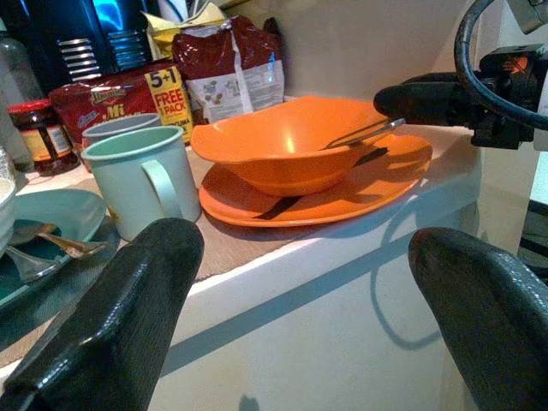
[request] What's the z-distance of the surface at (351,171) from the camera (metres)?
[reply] 0.343
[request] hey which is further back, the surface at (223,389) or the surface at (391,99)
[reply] surface at (223,389)
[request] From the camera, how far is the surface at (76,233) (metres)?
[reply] 0.286
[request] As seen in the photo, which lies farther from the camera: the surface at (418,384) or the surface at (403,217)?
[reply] surface at (418,384)
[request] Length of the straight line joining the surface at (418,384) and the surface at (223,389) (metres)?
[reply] 0.298
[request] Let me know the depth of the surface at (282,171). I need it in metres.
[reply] 0.258
